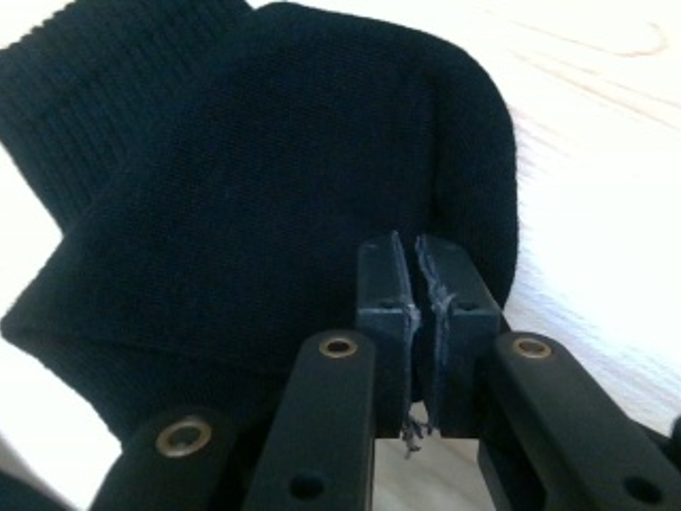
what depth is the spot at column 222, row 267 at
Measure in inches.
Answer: Approximately 3.8 inches.
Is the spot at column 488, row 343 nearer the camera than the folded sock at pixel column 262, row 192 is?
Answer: Yes.
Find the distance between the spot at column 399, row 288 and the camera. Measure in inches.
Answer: Approximately 3.1 inches.
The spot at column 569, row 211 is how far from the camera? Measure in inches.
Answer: Approximately 4.5 inches.
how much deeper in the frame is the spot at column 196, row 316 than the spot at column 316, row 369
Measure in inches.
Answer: Approximately 1.0 inches.
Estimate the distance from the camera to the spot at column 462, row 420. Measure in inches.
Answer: Approximately 3.1 inches.
